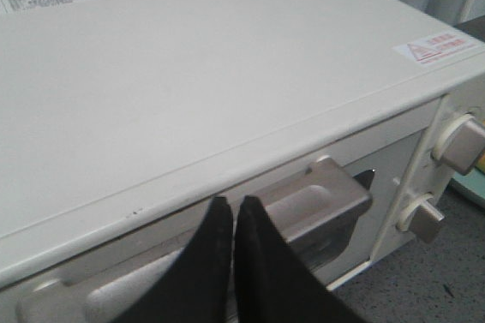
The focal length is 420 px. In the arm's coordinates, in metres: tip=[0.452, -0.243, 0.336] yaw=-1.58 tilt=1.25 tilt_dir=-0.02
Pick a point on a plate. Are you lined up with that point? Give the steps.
Plate: at (482, 188)
Spot straight below the gripper: (229, 265)
Gap right in the image ≈ 0.269 m
Gap up in the image ≈ 0.215 m
Image right, in the arm's axes = (cos(yaw), sin(yaw)) = (cos(-1.58), sin(-1.58)) = (-0.009, -1.000)
Image up, in the arm's axes = (-sin(yaw), cos(yaw)) = (1.000, -0.009)
Move = gap right × image right + gap up × image up = 0.269 × (-0.009, -1.000) + 0.215 × (1.000, -0.009) = (0.213, -0.271) m
Target = tip + move = (0.452, -0.243) + (0.213, -0.271) = (0.665, -0.514) m
Distance to move = √(0.213² + (-0.271)²) = 0.345 m
Lined up (within 0.02 m)? 0.345 ≥ 0.02, so no
